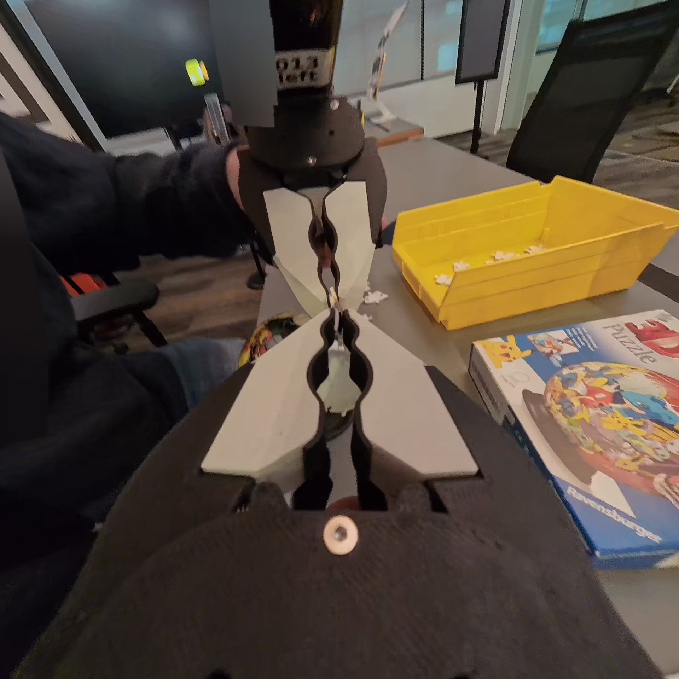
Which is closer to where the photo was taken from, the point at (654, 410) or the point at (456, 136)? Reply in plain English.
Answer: The point at (654, 410), by the look of it.
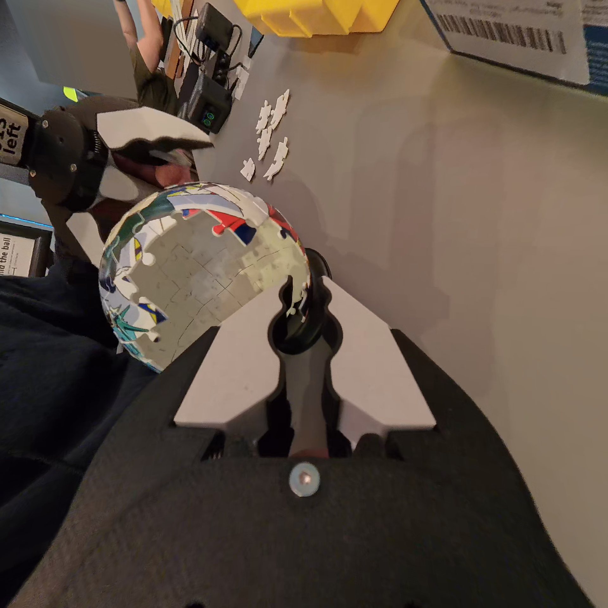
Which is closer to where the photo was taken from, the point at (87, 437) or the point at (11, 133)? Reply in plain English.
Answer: The point at (11, 133), by the look of it.
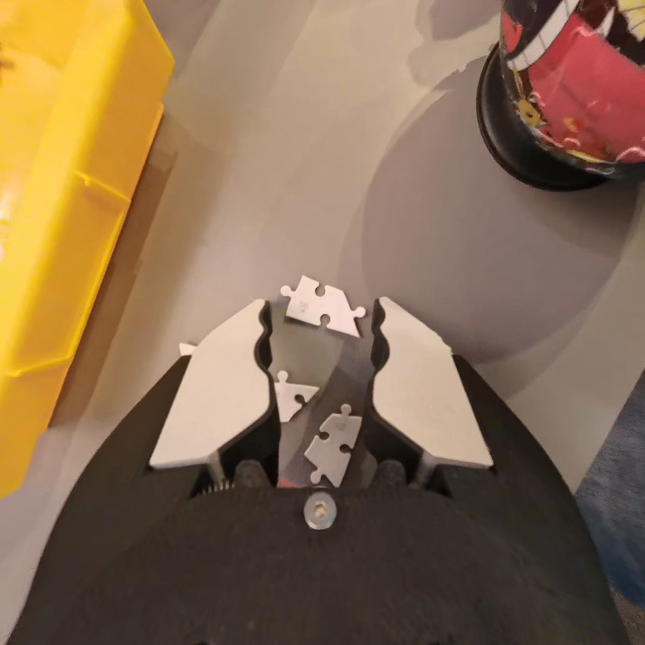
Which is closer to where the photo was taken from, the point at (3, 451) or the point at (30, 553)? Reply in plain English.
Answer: The point at (3, 451), by the look of it.
